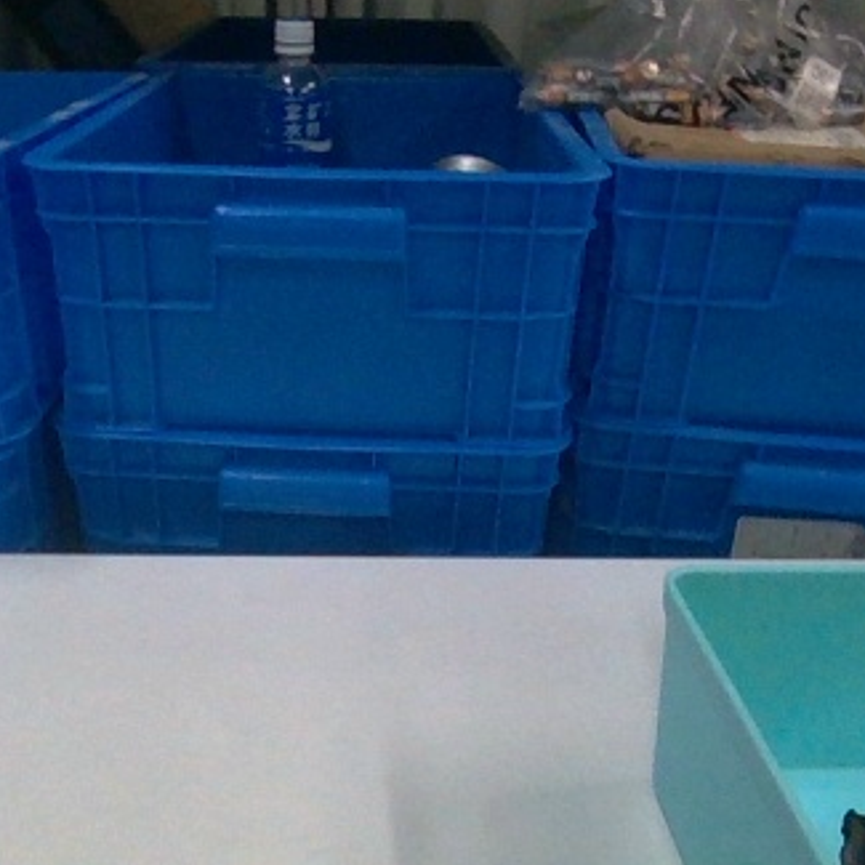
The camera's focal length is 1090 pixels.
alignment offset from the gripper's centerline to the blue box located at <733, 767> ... right 12.3 cm, then down 17.1 cm
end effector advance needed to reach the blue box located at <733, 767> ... 19.3 cm
